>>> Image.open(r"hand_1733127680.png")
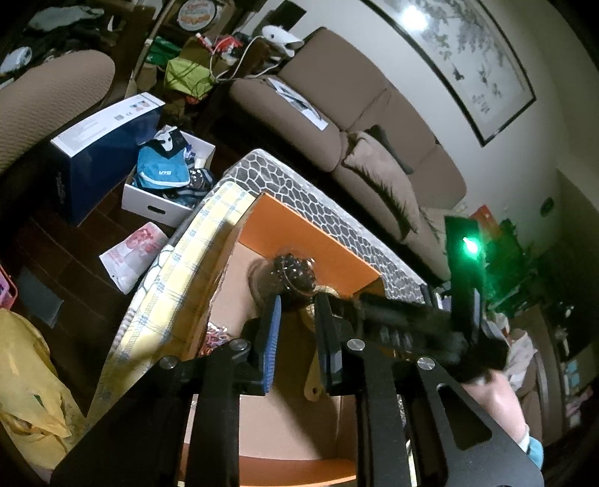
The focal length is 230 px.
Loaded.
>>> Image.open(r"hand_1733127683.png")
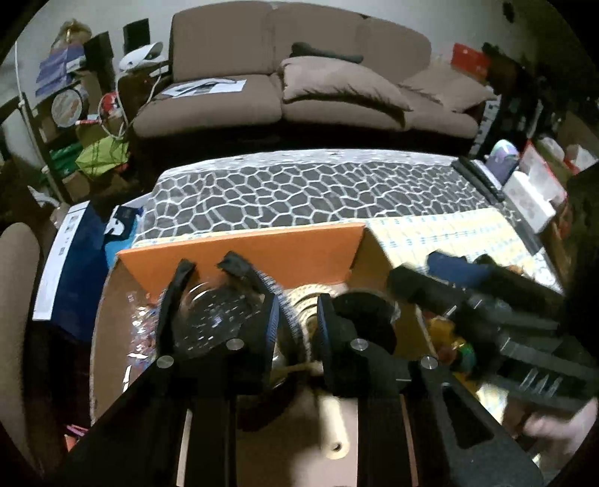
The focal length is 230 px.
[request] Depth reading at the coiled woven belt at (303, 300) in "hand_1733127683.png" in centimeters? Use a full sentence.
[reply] Relative to the camera, the coiled woven belt at (303, 300) in "hand_1733127683.png" sits at a depth of 23 centimetres.
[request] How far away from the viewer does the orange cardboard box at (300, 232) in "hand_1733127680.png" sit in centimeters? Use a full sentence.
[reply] The distance between the lens and the orange cardboard box at (300, 232) in "hand_1733127680.png" is 31 centimetres.
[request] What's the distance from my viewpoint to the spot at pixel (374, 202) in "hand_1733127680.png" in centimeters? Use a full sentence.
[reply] The camera's distance to the spot at pixel (374, 202) in "hand_1733127680.png" comes out to 105 centimetres.
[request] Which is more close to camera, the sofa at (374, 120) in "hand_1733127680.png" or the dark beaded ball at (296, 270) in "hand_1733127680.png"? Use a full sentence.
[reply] Of the sofa at (374, 120) in "hand_1733127680.png" and the dark beaded ball at (296, 270) in "hand_1733127680.png", the one in front from the camera's view is the dark beaded ball.
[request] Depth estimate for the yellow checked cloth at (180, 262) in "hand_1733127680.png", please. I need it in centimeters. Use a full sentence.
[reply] The z-distance from the camera to the yellow checked cloth at (180, 262) in "hand_1733127680.png" is 25 centimetres.
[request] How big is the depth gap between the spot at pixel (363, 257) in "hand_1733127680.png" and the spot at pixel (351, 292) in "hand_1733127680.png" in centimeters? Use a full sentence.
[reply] Measured from the camera, the spot at pixel (363, 257) in "hand_1733127680.png" sits behind the spot at pixel (351, 292) in "hand_1733127680.png" by 18 centimetres.
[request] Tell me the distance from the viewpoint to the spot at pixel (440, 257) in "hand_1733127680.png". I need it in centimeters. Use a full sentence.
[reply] The distance from the camera to the spot at pixel (440, 257) in "hand_1733127680.png" is 134 centimetres.
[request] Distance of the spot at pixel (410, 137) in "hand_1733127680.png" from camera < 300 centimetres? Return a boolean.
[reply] true
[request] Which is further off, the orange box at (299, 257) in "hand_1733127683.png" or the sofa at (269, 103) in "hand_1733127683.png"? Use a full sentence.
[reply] When the orange box at (299, 257) in "hand_1733127683.png" and the sofa at (269, 103) in "hand_1733127683.png" are compared by camera distance, the farther is the sofa.
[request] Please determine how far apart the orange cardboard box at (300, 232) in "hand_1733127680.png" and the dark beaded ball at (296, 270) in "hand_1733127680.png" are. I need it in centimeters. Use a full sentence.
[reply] Measured point to point, the orange cardboard box at (300, 232) in "hand_1733127680.png" and the dark beaded ball at (296, 270) in "hand_1733127680.png" are 5 centimetres apart.
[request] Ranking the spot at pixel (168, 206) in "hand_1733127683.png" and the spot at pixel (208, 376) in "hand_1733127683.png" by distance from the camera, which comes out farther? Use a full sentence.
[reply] Of the spot at pixel (168, 206) in "hand_1733127683.png" and the spot at pixel (208, 376) in "hand_1733127683.png", the one with the larger depth is the spot at pixel (168, 206) in "hand_1733127683.png".
